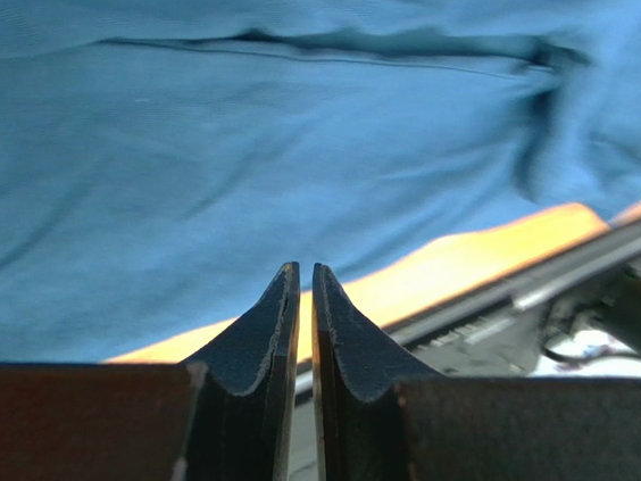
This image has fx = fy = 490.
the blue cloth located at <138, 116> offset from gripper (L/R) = left: 0.05 m
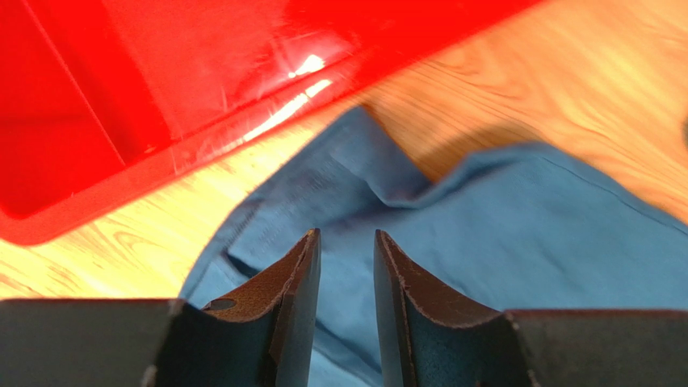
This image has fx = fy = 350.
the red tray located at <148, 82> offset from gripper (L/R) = left: 0.12 m
